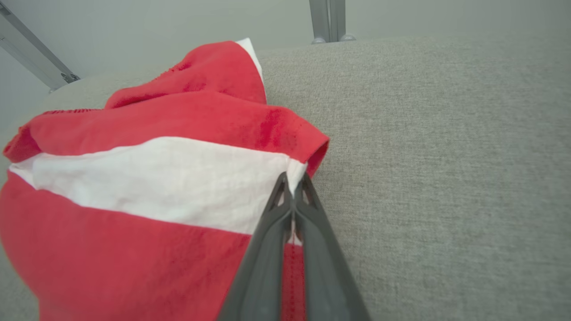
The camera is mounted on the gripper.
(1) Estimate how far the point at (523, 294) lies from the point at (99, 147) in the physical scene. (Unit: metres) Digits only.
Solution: 0.216
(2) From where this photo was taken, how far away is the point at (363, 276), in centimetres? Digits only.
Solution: 10.0
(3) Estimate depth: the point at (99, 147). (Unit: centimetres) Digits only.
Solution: 12.2
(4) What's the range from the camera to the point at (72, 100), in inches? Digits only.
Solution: 12.8
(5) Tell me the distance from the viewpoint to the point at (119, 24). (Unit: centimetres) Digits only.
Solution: 61.3
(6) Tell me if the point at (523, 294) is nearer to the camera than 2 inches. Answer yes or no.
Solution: no
